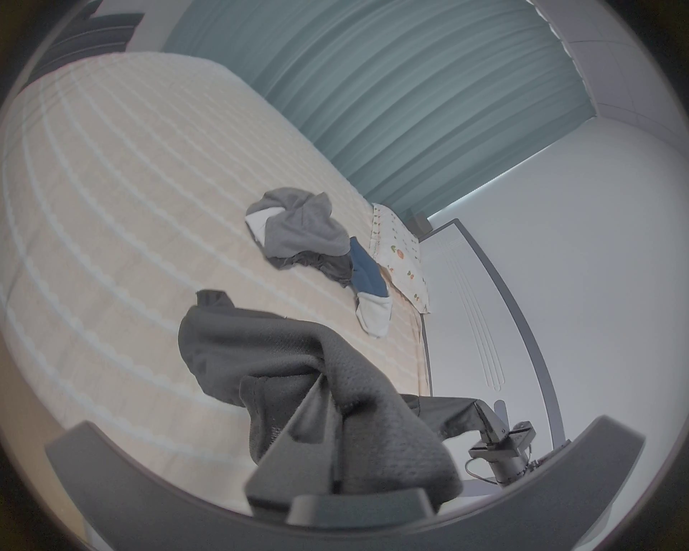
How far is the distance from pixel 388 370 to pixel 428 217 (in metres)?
1.458

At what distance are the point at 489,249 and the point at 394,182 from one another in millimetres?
935

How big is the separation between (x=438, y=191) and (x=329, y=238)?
1.456m

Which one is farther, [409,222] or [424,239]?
[409,222]

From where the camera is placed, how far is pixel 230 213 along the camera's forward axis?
0.362 meters

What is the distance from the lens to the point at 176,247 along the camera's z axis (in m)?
0.246

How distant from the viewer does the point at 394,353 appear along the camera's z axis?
599mm

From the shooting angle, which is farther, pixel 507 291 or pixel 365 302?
pixel 507 291

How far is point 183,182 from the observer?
291mm

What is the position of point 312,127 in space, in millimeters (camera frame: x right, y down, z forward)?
(-243, -1149, 1203)

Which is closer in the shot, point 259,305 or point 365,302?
point 259,305

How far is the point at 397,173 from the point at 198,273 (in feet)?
5.062

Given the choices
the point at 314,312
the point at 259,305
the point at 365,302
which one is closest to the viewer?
the point at 259,305

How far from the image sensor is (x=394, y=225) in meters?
1.070

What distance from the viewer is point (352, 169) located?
4.555ft

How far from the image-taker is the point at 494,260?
790 millimetres

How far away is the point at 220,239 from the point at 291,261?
159mm

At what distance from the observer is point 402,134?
1.151 m

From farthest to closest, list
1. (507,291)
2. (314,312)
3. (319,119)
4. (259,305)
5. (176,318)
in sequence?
(319,119) → (507,291) → (314,312) → (259,305) → (176,318)

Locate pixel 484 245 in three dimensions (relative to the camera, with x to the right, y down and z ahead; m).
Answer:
(0.805, -0.171, 0.902)

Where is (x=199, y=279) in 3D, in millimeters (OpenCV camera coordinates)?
(-239, 8, 261)

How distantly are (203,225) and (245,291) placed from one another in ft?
0.513

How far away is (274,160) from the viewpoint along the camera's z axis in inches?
23.47
